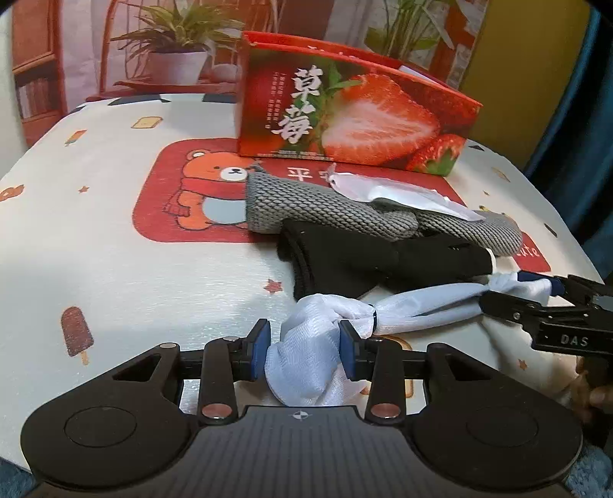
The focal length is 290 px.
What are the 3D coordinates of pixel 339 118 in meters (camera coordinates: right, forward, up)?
(0.039, 0.273, 0.148)

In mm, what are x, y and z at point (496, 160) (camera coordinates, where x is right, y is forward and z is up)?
(451, 518, 227)

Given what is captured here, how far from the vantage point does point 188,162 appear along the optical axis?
0.27 metres

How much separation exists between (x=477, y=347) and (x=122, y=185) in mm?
343

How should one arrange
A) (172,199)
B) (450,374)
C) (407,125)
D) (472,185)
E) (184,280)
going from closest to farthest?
(450,374)
(184,280)
(172,199)
(407,125)
(472,185)

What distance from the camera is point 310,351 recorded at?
0.12 meters

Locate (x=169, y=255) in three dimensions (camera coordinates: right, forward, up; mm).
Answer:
(-95, 188, 2)

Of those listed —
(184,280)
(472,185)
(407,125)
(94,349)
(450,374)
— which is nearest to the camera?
(450,374)

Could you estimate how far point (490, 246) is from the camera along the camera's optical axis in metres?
0.23

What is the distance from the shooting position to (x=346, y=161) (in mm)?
319

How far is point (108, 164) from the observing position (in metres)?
0.25

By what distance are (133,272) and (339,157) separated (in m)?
0.25

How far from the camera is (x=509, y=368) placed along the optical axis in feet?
0.57

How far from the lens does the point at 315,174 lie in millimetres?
291

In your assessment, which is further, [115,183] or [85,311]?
[115,183]

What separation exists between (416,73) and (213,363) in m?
0.51

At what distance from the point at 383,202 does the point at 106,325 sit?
220 millimetres

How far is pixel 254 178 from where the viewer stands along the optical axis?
0.20 m

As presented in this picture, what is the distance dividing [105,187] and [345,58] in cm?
26.4

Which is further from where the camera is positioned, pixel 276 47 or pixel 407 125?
pixel 407 125

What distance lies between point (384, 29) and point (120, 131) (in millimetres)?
578

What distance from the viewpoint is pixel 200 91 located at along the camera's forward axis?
541 millimetres

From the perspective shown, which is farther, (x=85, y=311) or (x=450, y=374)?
(x=85, y=311)
